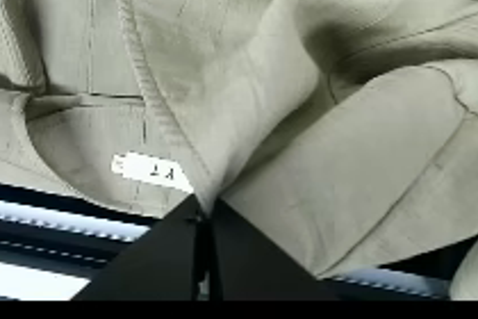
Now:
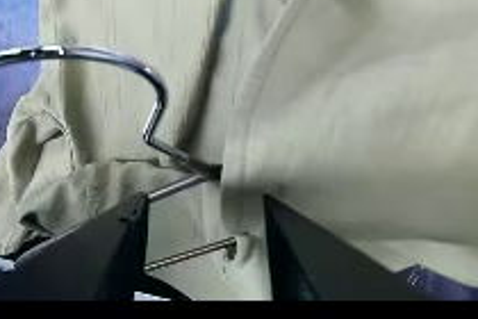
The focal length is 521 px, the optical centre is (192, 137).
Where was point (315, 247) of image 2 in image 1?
on the gripper
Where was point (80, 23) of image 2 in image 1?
out of view
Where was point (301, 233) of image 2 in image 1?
on the gripper
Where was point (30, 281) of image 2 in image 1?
on the gripper
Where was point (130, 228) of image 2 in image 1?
on the gripper
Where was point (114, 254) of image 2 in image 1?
on the gripper
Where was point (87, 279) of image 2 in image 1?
on the gripper
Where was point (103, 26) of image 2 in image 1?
out of view
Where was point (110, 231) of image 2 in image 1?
on the gripper
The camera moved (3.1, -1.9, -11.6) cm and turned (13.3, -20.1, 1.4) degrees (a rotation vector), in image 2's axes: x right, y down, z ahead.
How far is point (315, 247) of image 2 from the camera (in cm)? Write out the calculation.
Match in image 1: it moves with the camera, so can't triangulate
Depth by eye: about 15.0 cm
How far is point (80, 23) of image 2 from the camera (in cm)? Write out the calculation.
Match in image 1: out of view, so can't triangulate
Depth by eye: about 48.7 cm
